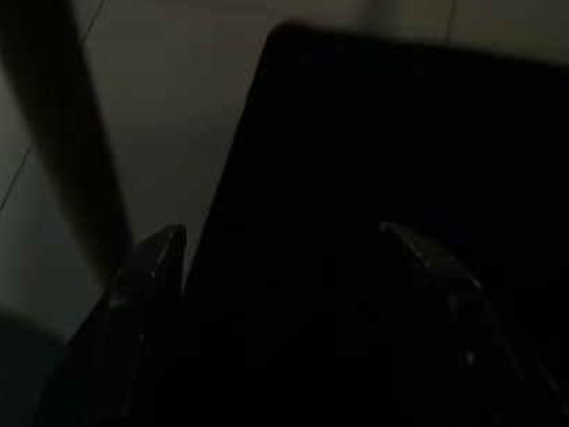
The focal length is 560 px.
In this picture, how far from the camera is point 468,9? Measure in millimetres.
825 millimetres
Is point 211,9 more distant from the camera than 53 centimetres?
Yes
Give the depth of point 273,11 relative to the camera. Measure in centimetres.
83.9 centimetres
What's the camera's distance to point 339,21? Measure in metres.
0.829 metres
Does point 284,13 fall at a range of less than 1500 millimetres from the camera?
Yes
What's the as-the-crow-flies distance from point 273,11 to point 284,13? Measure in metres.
0.018 metres
